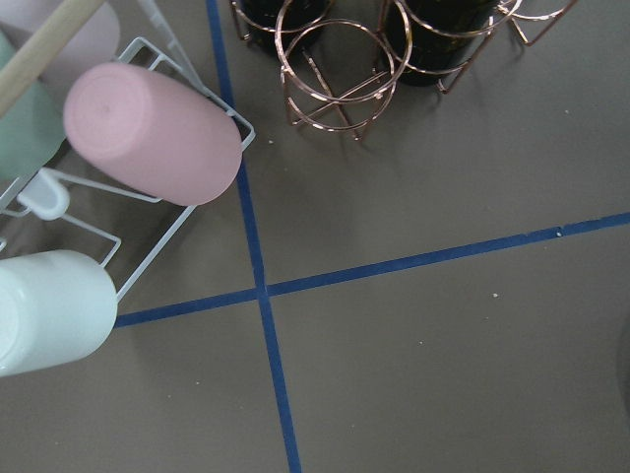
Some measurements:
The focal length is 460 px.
Tell me the distance from the viewpoint to the spot at <155, 238>. Answer in centimetres. 39.0cm
How far is the spot at <349, 90> from me, looking through this camera, in centimetres? 39.7cm
I'm trying to figure out if the spot at <148, 308> or the spot at <122, 83> is closer to the camera. Which? the spot at <122, 83>
Looking at this photo, what's the depth of the spot at <303, 381>, in centimetres? 38.5cm
